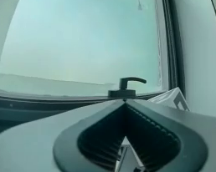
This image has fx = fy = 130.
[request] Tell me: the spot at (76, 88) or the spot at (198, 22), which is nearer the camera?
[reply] The spot at (76, 88).
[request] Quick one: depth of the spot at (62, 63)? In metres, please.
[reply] Roughly 0.332 m.
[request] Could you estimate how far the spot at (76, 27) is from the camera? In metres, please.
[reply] Roughly 0.346 m.
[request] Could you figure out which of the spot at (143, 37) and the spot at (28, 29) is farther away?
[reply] The spot at (143, 37).
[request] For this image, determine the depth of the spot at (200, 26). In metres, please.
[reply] Roughly 0.577 m.
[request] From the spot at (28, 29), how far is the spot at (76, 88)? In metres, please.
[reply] Roughly 0.201 m.
